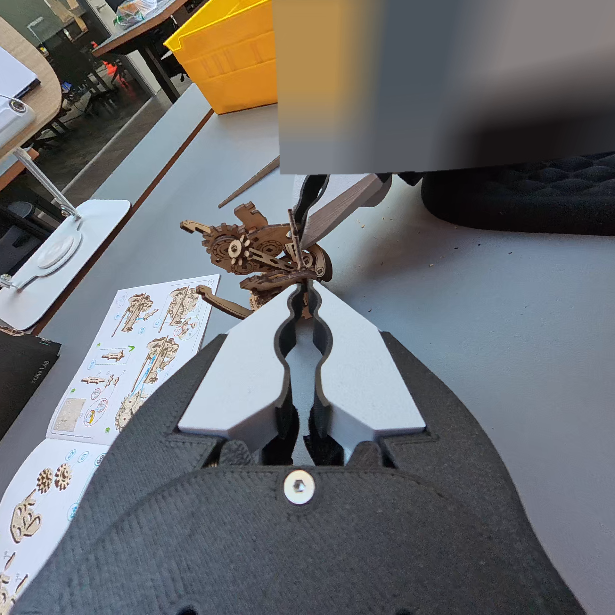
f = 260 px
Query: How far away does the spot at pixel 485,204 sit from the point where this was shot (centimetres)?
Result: It's 17.2 centimetres away.
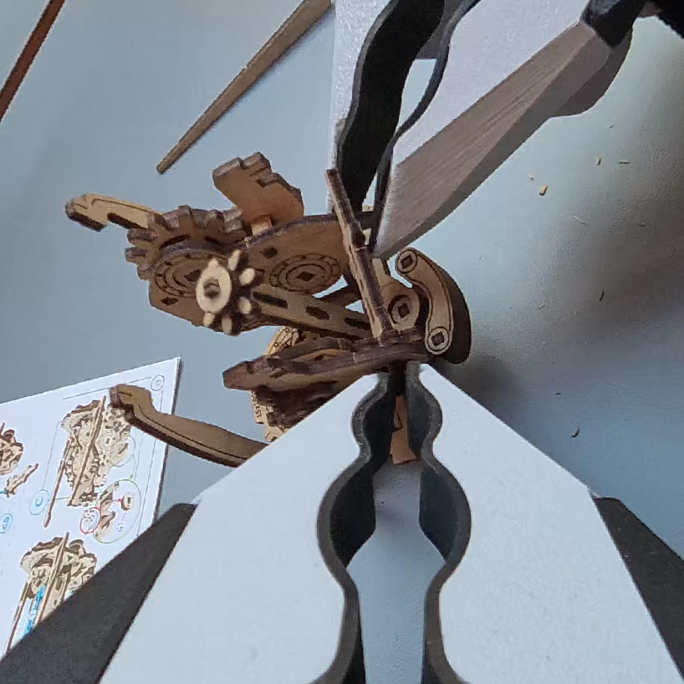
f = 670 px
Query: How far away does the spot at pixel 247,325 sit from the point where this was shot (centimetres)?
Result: It's 15.7 centimetres away.
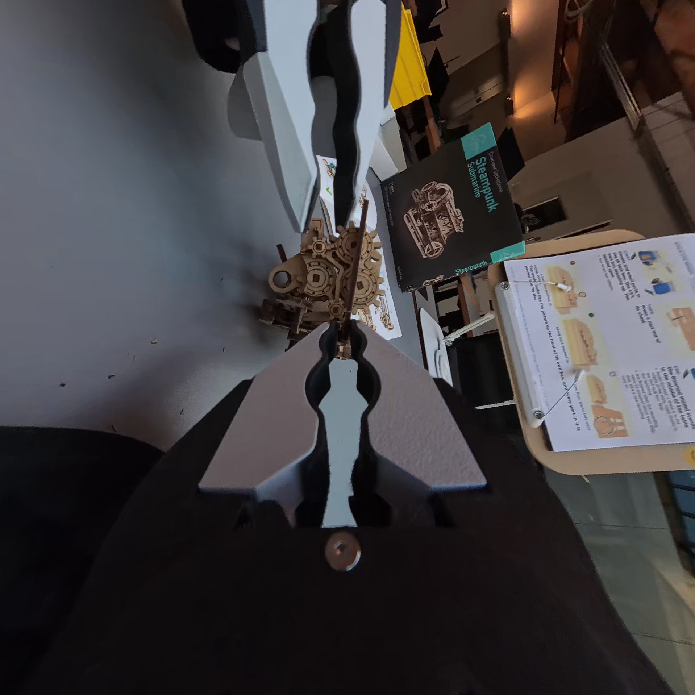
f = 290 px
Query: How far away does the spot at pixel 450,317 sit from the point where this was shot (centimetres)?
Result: It's 177.1 centimetres away.
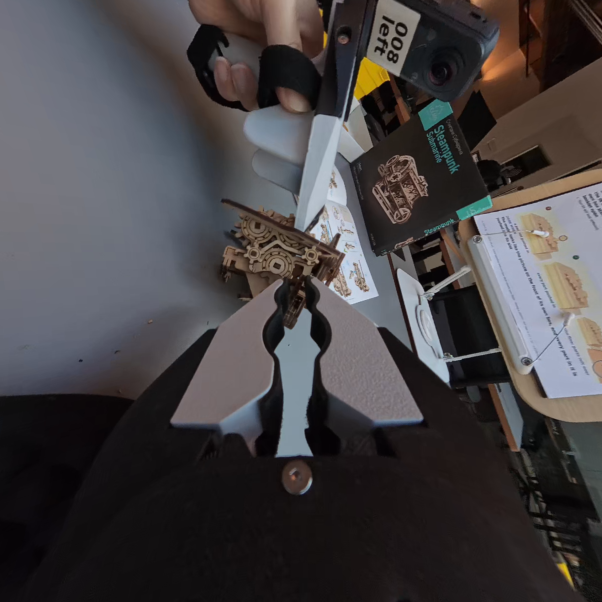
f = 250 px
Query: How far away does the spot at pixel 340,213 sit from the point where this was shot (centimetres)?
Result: It's 37.0 centimetres away.
